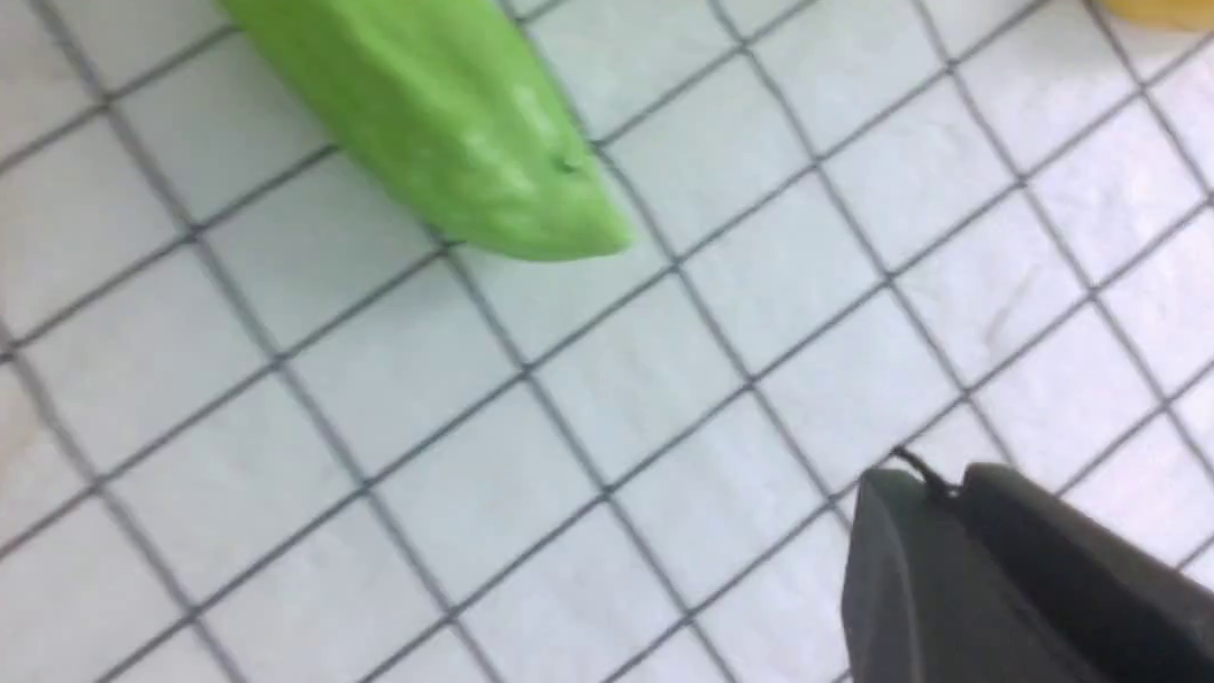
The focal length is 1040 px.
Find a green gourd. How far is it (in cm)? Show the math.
Location: (407, 98)
Edges: (336, 143), (493, 2)
Size in the image = sqrt((493 - 336)**2 + (143 - 2)**2) = 211 px
True size ~ 5.2 cm
Distance = focal length * true size / size in the image = 1040 * 5.2 / 211 = 25.6 cm
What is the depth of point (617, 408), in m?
0.283
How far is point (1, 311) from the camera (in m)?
0.262
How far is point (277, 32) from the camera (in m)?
0.252
